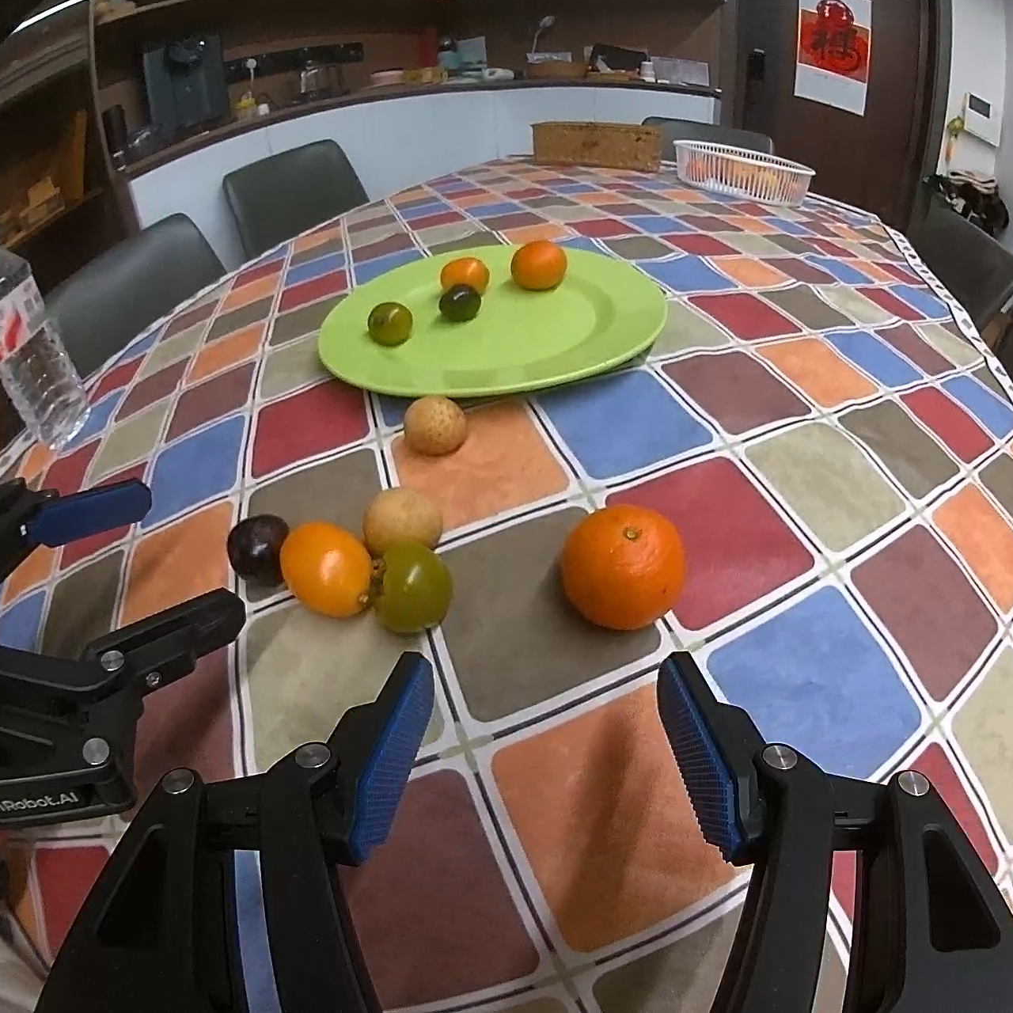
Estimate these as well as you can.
Does the green fruit @ (412, 586) measure more than 5 cm in width?
a) No
b) Yes
a)
In comparison with the green plate @ (527, 339), is the white basket @ (716, 168) positioned left or right in the photo?
a) right
b) left
a)
Image-space vertical direction needed to move the green plate @ (527, 339) onto the tan fruit @ (400, 514): up or down?
a) up
b) down
b)
is the tan fruit @ (400, 514) left or right of the white basket @ (716, 168) in this picture?
a) right
b) left
b)
Is the green plate @ (527, 339) at a larger or smaller distance from the camera than the tan fruit @ (400, 514)? Select farther or closer.
a) closer
b) farther
b)
Can you tell whether the green plate @ (527, 339) is farther from the camera or closer to it than the white basket @ (716, 168)?
a) closer
b) farther
a)
where is the green fruit @ (412, 586) relative to the green plate @ (527, 339) in camera left/right, up/down, forward/back terms?
a) right 3.0 cm, up 13.0 cm, back 12.9 cm
b) left 3.0 cm, up 13.0 cm, back 12.9 cm
c) right 3.0 cm, down 13.0 cm, back 12.9 cm
d) left 3.0 cm, down 13.0 cm, back 12.9 cm
d)
